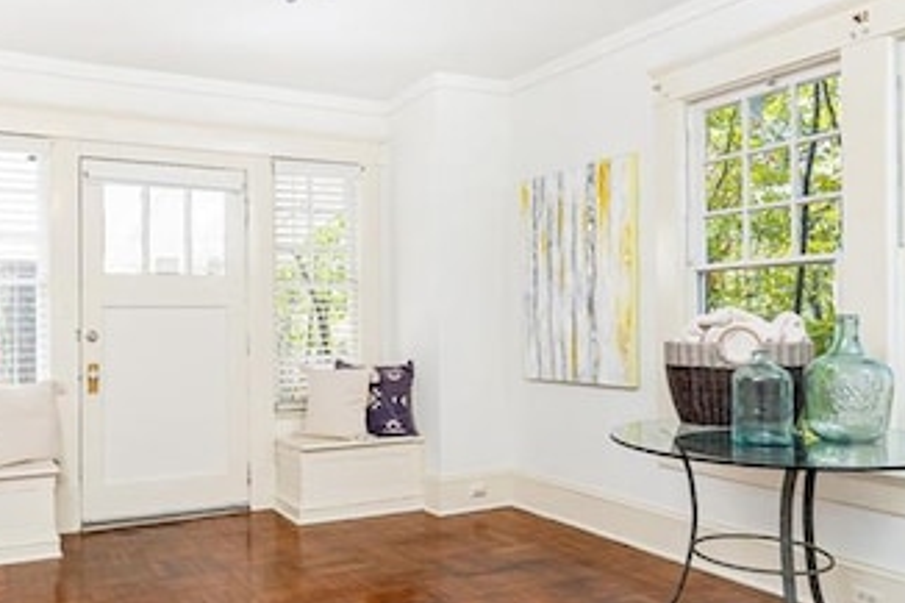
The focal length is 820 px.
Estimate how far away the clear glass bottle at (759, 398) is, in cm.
272.7
